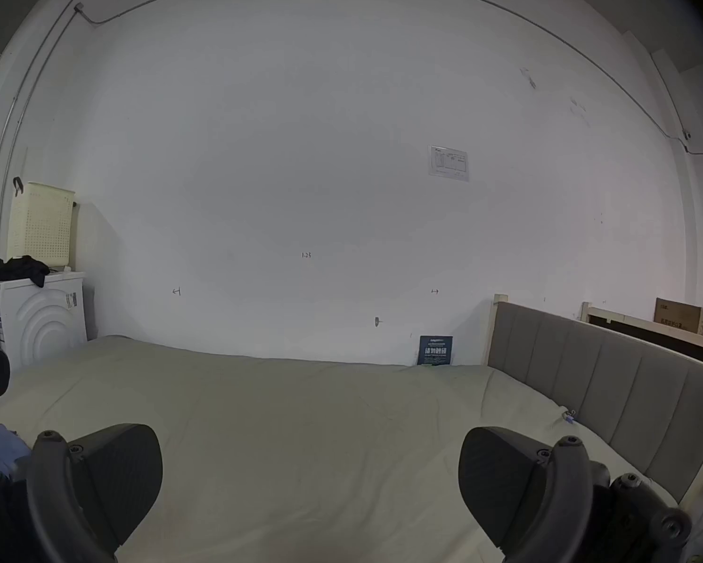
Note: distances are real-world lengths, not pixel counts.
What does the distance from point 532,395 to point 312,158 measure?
1.320m

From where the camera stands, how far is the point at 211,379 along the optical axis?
31.74 inches

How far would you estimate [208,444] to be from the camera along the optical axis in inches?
18.48

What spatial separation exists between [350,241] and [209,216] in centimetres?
67.6

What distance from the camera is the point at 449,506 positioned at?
0.367m

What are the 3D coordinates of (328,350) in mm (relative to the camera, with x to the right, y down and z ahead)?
(-105, 317, 1209)

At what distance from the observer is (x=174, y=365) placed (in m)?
0.846

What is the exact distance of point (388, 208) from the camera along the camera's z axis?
120.8cm

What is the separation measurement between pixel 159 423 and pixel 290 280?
2.635 feet

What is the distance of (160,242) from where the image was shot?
110.3 cm

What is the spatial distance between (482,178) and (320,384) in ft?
4.104

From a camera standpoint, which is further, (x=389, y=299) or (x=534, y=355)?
(x=389, y=299)

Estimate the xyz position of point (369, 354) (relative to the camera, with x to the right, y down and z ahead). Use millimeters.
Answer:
(90, 340, 1230)

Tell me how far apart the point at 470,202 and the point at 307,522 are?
1.391 m

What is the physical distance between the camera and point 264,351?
1178mm

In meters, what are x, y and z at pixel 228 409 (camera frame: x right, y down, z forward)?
(-0.339, 0.360, 0.638)

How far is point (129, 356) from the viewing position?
82.5cm

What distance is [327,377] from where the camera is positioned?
0.949 meters

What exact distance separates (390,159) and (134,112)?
1517 mm

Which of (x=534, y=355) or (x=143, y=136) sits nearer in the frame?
(x=534, y=355)

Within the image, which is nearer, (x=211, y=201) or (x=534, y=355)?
(x=534, y=355)
